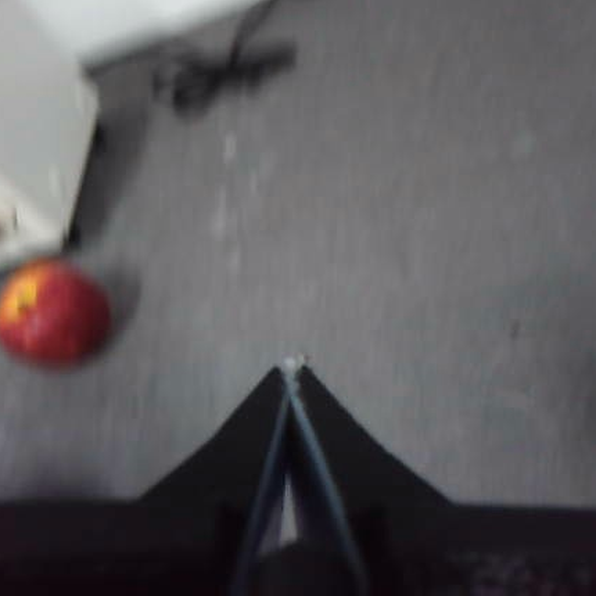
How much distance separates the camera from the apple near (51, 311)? 42.1 cm
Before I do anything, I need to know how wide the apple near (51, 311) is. 8.0 cm
